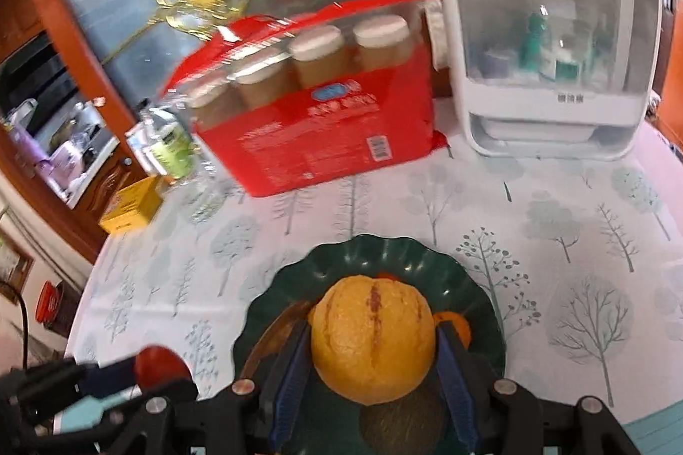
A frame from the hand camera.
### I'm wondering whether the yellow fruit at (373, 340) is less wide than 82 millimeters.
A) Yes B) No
A)

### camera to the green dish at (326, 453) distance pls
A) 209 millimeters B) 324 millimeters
A)

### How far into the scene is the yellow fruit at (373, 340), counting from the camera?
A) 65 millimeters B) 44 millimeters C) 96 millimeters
C)

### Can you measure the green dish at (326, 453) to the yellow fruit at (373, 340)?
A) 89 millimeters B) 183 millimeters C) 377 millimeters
B)

